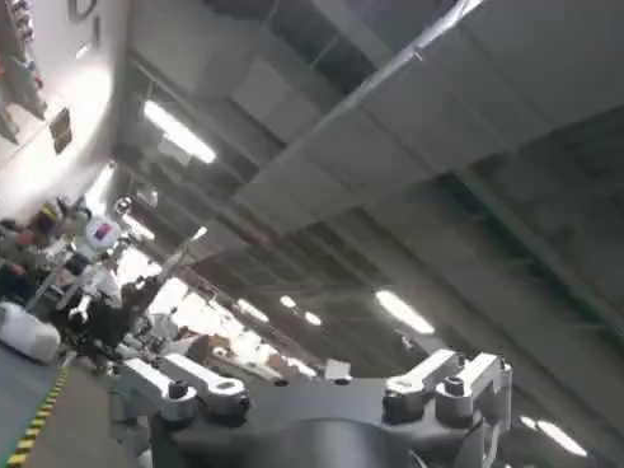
From the viewpoint of this photo, the spot at pixel [76, 387] is 3.70 m away.
The estimated distance from the spot at pixel [562, 96] to the spot at pixel [542, 19] is 0.52 m.
From the lens, the spot at pixel [73, 157] is about 6.90 m away.
In the real scene, the spot at pixel [80, 97] and the spot at pixel [76, 387] are separated by 3.76 m, point to point.
Measured in 3D, the distance from the spot at pixel [299, 197] to the spot at pixel [61, 83] is 3.17 m.
